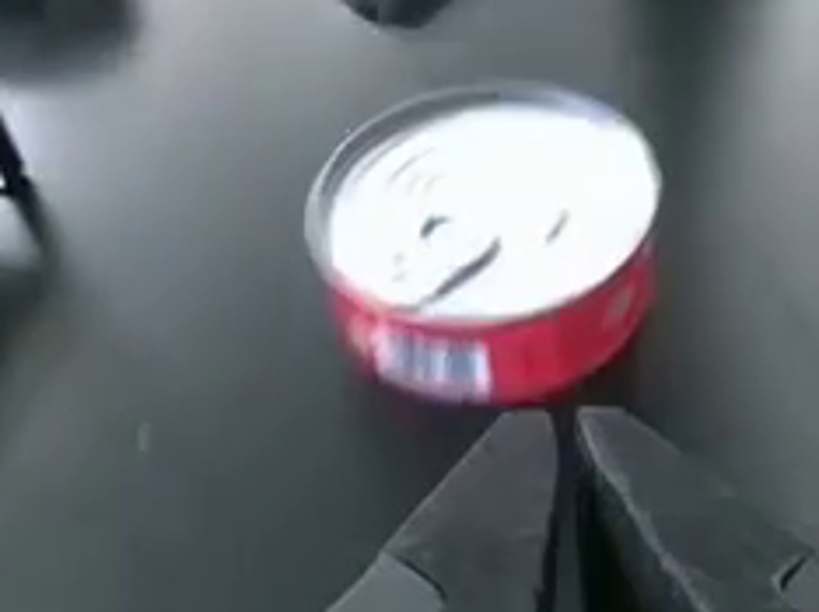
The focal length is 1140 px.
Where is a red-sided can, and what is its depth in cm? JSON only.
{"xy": [488, 239], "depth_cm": 25.7}
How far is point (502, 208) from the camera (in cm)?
26.3
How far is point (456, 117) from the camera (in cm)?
28.3
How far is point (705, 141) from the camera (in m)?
0.33
